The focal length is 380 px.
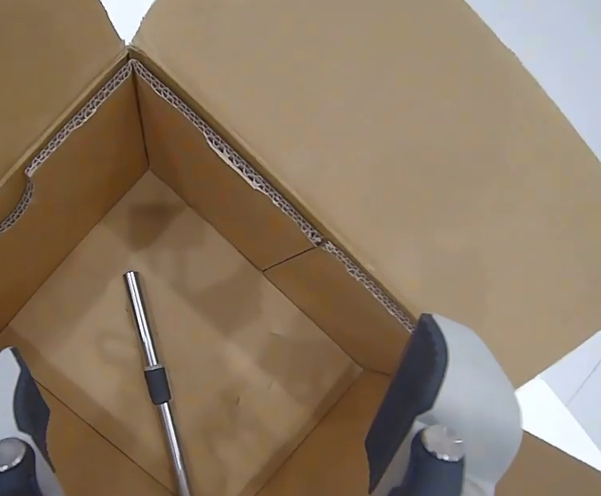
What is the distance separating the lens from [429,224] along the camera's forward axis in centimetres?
22.9

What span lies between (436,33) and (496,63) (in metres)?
0.033

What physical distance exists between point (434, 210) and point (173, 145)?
0.173 m

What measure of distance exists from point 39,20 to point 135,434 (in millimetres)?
319

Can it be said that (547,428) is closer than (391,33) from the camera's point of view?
No

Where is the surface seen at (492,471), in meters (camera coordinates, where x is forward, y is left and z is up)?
(0.081, -0.040, -0.047)

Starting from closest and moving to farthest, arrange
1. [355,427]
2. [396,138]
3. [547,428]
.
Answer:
[396,138]
[355,427]
[547,428]

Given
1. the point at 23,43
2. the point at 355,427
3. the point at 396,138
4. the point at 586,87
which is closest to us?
the point at 23,43

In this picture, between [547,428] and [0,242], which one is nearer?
[0,242]

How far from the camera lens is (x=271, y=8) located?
0.701 feet

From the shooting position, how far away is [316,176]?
0.226 m

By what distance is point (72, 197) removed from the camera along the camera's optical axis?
25.4 cm

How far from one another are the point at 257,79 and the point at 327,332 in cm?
24.3

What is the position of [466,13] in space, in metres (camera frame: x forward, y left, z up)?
(0.214, -0.081, 0.114)

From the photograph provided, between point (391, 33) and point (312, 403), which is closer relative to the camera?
point (391, 33)

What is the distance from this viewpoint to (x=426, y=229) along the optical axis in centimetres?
23.0

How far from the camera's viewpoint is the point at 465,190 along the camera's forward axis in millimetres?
227

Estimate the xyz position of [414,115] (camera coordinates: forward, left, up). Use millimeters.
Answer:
(221, -58, 67)

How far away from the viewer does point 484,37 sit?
0.708ft

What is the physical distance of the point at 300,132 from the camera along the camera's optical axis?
222 mm

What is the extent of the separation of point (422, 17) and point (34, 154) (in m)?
0.213

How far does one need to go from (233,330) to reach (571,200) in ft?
0.877

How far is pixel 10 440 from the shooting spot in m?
0.070
